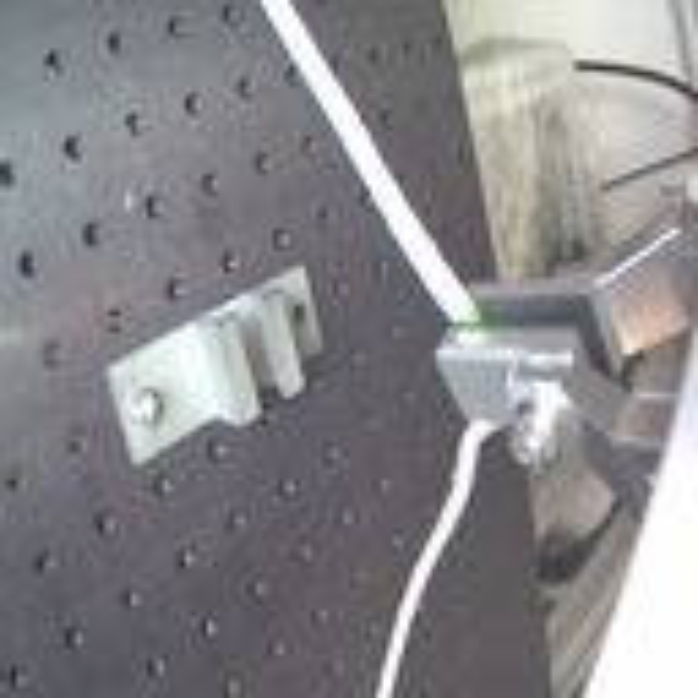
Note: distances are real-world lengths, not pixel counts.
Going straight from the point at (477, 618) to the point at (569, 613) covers 0.173 m.
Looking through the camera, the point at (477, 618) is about 0.317 m away.
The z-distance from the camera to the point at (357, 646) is 0.264 m.
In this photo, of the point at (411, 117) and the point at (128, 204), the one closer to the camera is the point at (128, 204).
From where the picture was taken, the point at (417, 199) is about 0.280 m away.
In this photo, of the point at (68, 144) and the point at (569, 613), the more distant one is the point at (569, 613).
